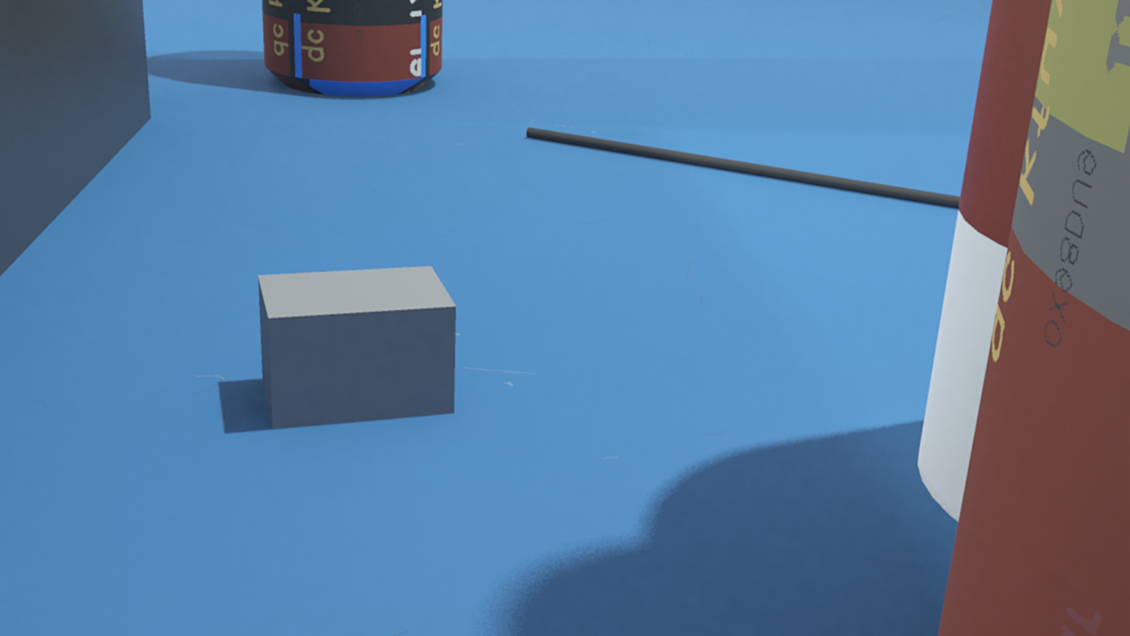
> Is it the case that point 797,548 is closer to the camera than point 1002,497?
No.
> Point 1123,268 or the block located at 356,345: which one is farther away from the camera?
block located at 356,345
> From this vantage point, how far off is point 74,292 (millimetres)?
245
> Let me know the depth of point 95,18. Answer in millimetres.
320
